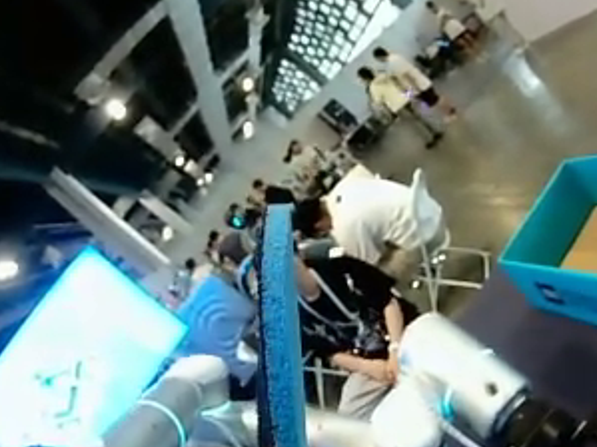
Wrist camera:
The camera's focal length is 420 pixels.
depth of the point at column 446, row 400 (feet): 1.6
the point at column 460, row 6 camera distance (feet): 18.6
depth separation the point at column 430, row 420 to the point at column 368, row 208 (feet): 6.1
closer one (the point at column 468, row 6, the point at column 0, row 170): point at column 0, row 170
